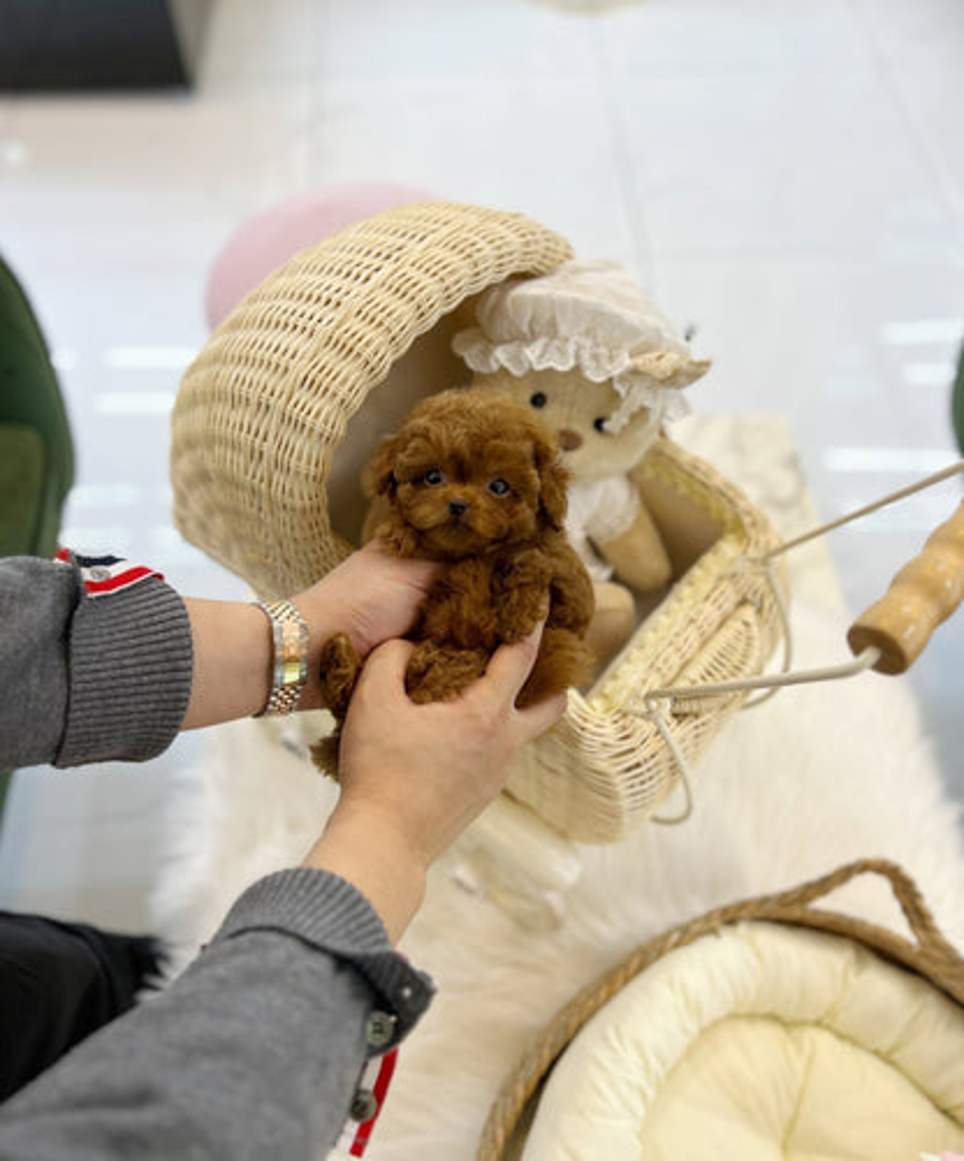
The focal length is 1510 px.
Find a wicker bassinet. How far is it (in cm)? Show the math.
Pixel: (358, 388)
Edge pixels: (246, 300), (719, 726)
Apparent size = √((719 − 246)² + (726 − 300)²) = 637 px
True size ≈ 38.5 cm
Depth = focal length × true size / apparent size = 1510 × 38.5 / 637 = 91.3 cm
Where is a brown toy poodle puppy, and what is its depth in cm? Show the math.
Pixel: (480, 545)
Edge pixels: (457, 694), (490, 392)
Apparent size = √((490 − 457)² + (694 − 392)²) = 304 px
True size ≈ 16.6 cm
Depth = focal length × true size / apparent size = 1510 × 16.6 / 304 = 82.5 cm
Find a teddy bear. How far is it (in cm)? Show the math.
Pixel: (592, 409)
Edge pixels: (559, 269), (629, 636)
Apparent size = √((629 − 559)² + (636 − 269)²) = 374 px
True size ≈ 23.4 cm
Depth = focal length × true size / apparent size = 1510 × 23.4 / 374 = 94.5 cm
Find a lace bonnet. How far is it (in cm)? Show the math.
Pixel: (585, 334)
Edge pixels: (478, 307), (707, 369)
Apparent size = √((707 − 478)² + (369 − 307)²) = 237 px
True size ≈ 14.5 cm
Depth = focal length × true size / apparent size = 1510 × 14.5 / 237 = 92.4 cm
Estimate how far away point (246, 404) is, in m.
0.890
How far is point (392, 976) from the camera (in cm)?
66.9
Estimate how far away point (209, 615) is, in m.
0.809
